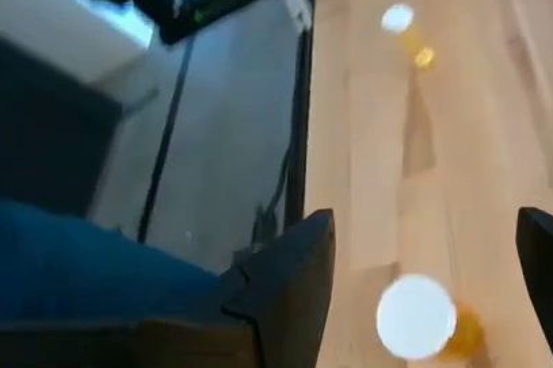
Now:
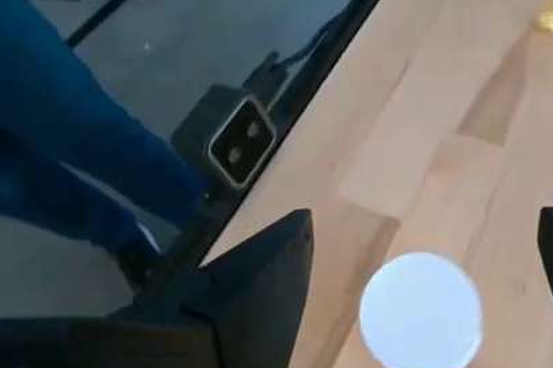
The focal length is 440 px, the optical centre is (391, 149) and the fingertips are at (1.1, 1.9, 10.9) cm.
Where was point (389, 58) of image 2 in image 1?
[336, 156]
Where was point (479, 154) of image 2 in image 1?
[423, 185]
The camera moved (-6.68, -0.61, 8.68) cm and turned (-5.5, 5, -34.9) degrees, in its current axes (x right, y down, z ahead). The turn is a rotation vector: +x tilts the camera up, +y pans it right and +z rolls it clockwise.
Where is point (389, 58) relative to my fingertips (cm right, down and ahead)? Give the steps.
In image 1: (336, 156)
Lens distortion: small
Without the rotation = (336, 156) rotated by (5.5, -5, 34.9) degrees = (317, 71)
Parallax in x = 317 - 389 = -72 px
Pixels from centre = 317 - 391 = -74 px
Depth = (focal length * move right - pixels from centre * move ahead) / parallax = (440 * (-6.68) - (-74) * 8.68) / (-72) = (-2939.2 - (-642.32)) / (-72) = -2296.88 / (-72) = 31.9 cm
Right of the camera = (x - centre x) * depth / focal length = (389 - 391) * 31.9 / 440 = -0.1 cm
Down from the camera = (y - centre y) * depth / focal length = (58 - 149) * 31.9 / 440 = -6.6 cm
Offset = (right, down, depth) - fingertips = (-0.1, -6.6, 31.9) - (1.1, 1.9, 10.9) = (-1.2, -8.5, 21.0) cm
Would the fingertips close on that exact spot? no
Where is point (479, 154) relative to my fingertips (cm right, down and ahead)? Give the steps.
In image 1: (423, 185)
Lens distortion: small
Without the rotation = (423, 185) rotated by (5.5, -5, 34.9) degrees = (373, 146)
Parallax in x = 373 - 479 = -106 px
Pixels from centre = 373 - 391 = -18 px
Depth = (focal length * move right - pixels from centre * move ahead) / parallax = (440 * (-6.68) - (-18) * 8.68) / (-106) = (-2939.2 - (-156.24)) / (-106) = -2782.96 / (-106) = 26.3 cm
Right of the camera = (x - centre x) * depth / focal length = (479 - 391) * 26.3 / 440 = 5.3 cm
Down from the camera = (y - centre y) * depth / focal length = (154 - 149) * 26.3 / 440 = 0.3 cm
Offset = (right, down, depth) - fingertips = (5.3, 0.3, 26.3) - (1.1, 1.9, 10.9) = (4.2, -1.6, 15.4) cm
Would the fingertips close on that exact spot? no
